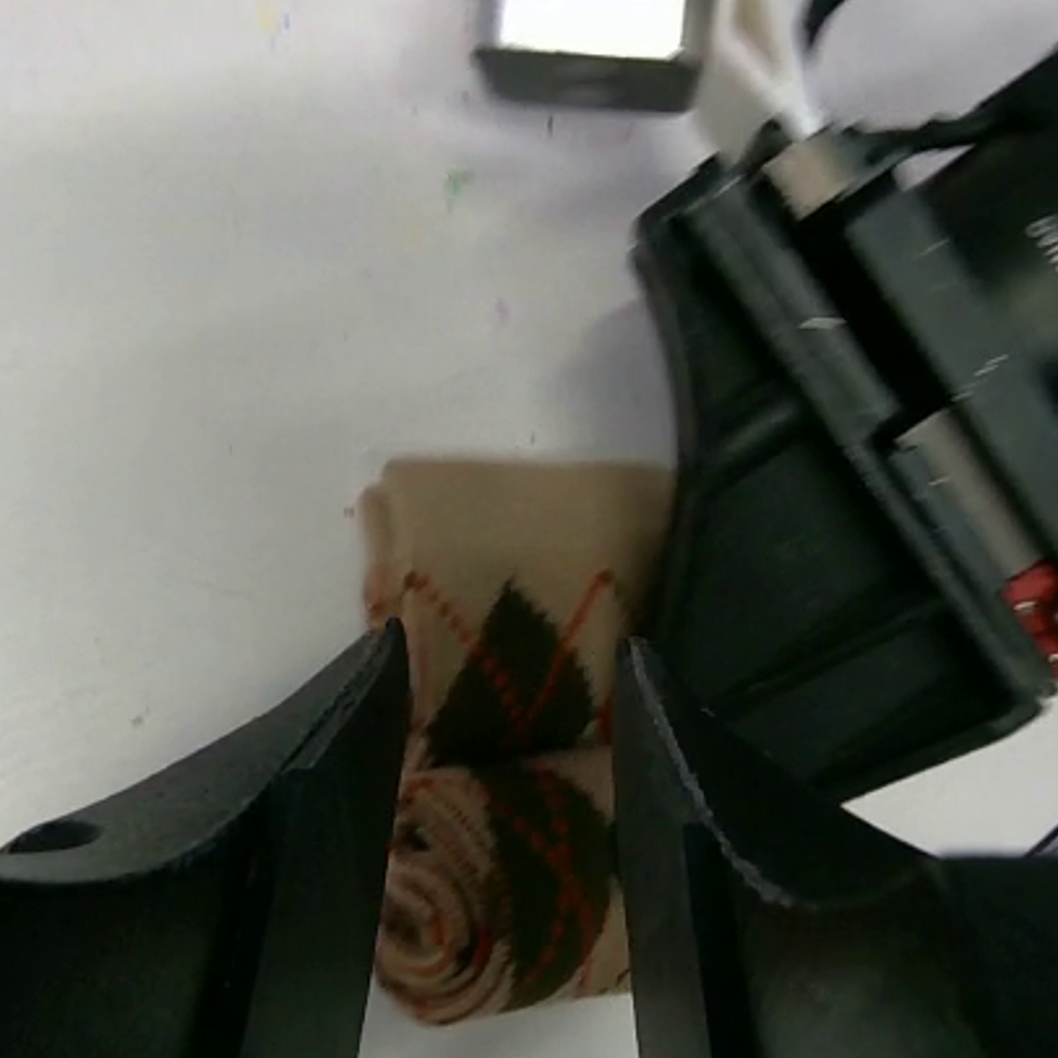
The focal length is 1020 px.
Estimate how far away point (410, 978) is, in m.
0.167
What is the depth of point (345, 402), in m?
0.210
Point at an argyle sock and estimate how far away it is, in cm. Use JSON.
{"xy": [509, 566], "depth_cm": 18.7}
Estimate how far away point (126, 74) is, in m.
0.200
